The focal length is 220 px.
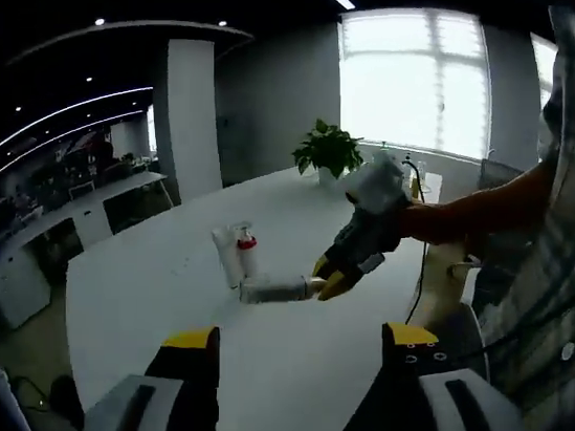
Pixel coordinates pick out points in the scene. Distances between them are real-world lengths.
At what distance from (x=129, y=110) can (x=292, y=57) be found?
189.70 inches

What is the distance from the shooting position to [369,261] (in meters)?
0.247

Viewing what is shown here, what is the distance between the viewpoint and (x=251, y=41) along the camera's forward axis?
8.660 ft

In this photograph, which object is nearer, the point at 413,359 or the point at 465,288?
the point at 413,359

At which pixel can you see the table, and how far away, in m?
(162, 297), 0.488 m

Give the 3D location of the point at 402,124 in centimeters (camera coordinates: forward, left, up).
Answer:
(202.0, -123.1, 100.7)

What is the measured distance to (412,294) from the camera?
442 mm

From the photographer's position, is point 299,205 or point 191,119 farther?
point 191,119

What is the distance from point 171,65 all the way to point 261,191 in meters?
2.296

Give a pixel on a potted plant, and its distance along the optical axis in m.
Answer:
(325, 153), 1.127 m

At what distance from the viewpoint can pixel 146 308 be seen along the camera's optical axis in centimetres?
44.4

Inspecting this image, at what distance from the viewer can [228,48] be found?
279.4 centimetres

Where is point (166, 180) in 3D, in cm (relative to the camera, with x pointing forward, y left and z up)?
(276.4, 171.6, 50.2)

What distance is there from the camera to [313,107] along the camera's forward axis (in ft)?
8.388

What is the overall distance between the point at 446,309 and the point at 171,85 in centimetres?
351.0

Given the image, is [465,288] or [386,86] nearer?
[465,288]

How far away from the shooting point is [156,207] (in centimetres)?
318.8

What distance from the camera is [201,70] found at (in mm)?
2330

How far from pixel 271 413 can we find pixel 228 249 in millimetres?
326
